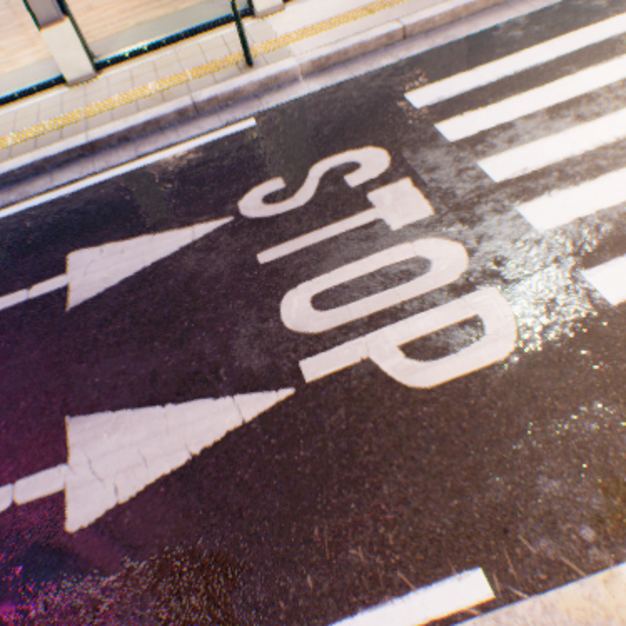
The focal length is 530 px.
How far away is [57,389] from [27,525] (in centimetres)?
106

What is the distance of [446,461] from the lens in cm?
338

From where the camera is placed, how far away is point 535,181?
15.5 feet

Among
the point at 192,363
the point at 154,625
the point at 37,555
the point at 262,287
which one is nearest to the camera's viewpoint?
the point at 154,625

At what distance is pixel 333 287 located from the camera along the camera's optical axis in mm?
4390

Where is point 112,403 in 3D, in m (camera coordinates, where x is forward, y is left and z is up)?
(4.06, 1.56, -0.69)

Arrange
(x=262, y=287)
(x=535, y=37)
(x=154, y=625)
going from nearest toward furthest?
(x=154, y=625), (x=262, y=287), (x=535, y=37)

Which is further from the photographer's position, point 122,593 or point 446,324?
point 446,324

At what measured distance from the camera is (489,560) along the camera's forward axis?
3020 mm

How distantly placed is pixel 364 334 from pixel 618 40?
4554 millimetres

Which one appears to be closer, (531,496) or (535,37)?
(531,496)

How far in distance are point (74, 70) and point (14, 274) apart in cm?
357

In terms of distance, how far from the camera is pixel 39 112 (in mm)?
7015

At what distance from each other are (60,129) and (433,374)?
18.7 ft

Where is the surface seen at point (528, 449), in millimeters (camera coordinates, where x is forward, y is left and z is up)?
(3344, -1269, -807)

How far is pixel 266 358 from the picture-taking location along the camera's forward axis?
13.4 ft

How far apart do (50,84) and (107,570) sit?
22.5 feet

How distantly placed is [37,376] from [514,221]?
13.7 feet

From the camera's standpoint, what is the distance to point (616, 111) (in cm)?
511

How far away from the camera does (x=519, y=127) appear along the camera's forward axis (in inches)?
206

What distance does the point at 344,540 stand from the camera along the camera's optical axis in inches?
126

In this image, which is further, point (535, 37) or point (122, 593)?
point (535, 37)

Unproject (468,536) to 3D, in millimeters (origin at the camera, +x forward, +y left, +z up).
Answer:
(3107, -846, -1231)
